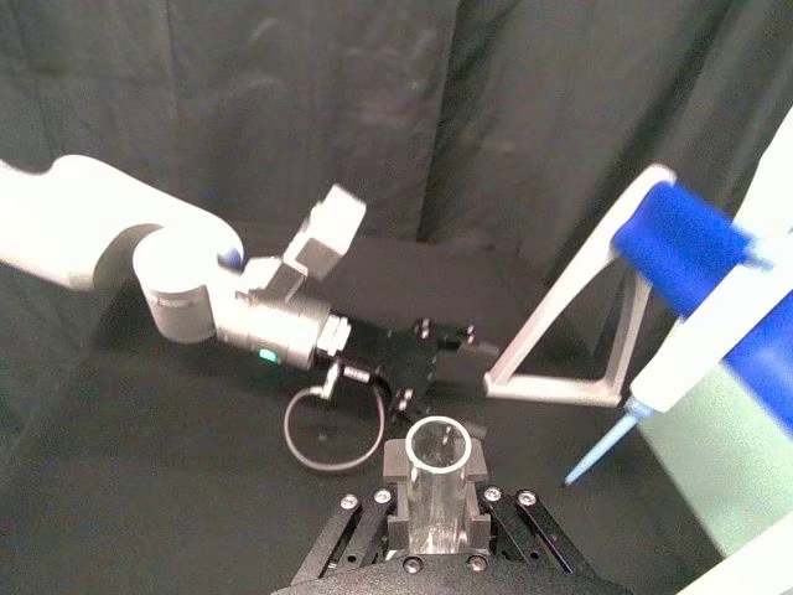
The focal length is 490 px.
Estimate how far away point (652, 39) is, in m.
0.665
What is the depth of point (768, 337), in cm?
29.0
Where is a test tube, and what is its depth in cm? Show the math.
Position in the image: (439, 440)
Edge pixels: (408, 485), (464, 485)
Size in the image = 464 - 408 = 56 px
Real size: about 1.9 cm
Depth = focal length * real size / size in the image = 490 * 1.9 / 56 = 16.6 cm
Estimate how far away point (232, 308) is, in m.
0.376
